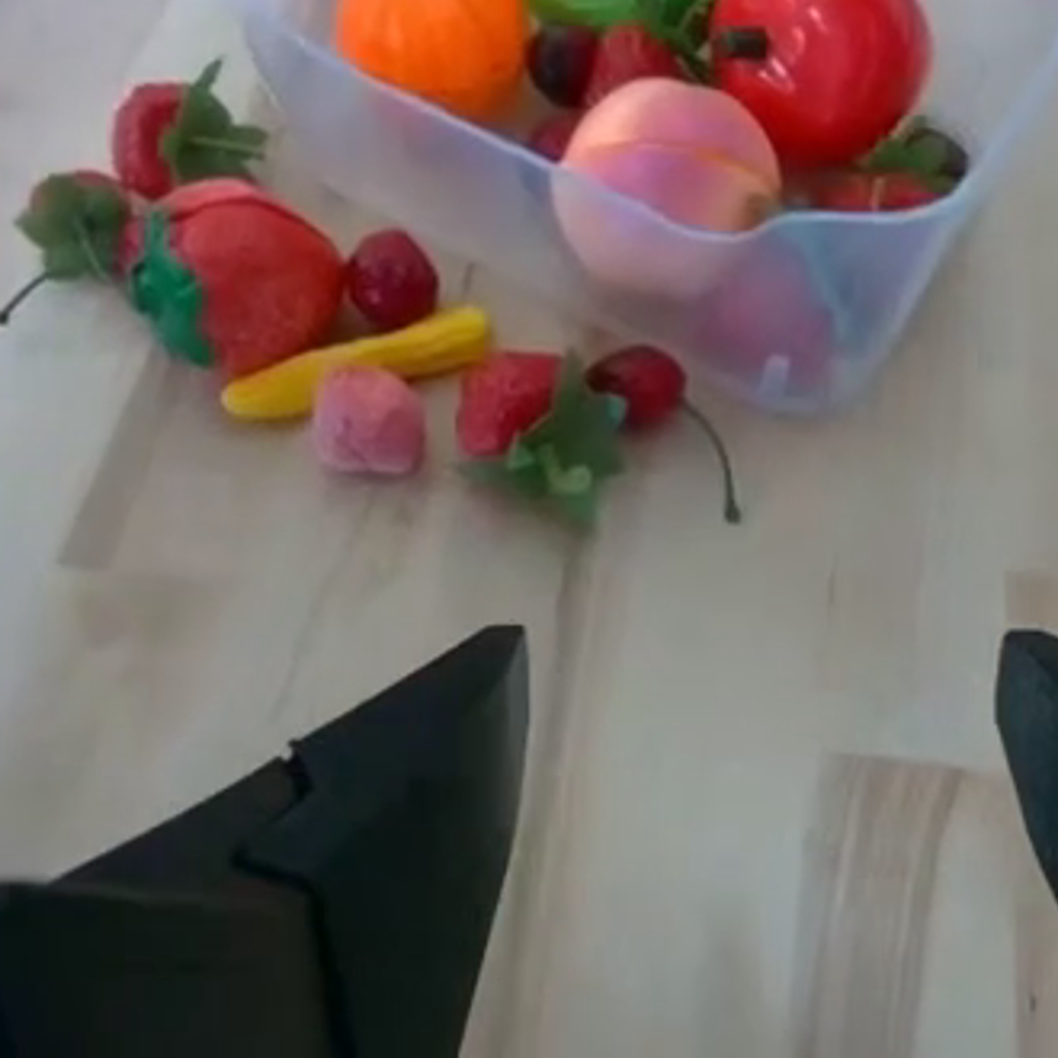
Input: Is the width of the pale pink chunk near x=367, y=421 above 1.3 centimetres? Write 1 for yes and 0 for no.
Output: 1
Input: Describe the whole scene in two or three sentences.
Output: Several fruit-shaped items, including strawberries, cherries, a yellow banana-like piece and a pink chunk, lie on a light wooden surface. Behind them is a translucent plastic container holding more colorful fruit, such as a shiny red one, a peach-like one and an orange one. Two dark gripper fingers reach in from the bottom and right of the view.
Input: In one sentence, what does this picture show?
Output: A dark two-fingered gripper is over a wooden surface with fake-looking fruit scattered beside and inside a clear plastic bin.
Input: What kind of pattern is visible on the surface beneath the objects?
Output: Wood grain
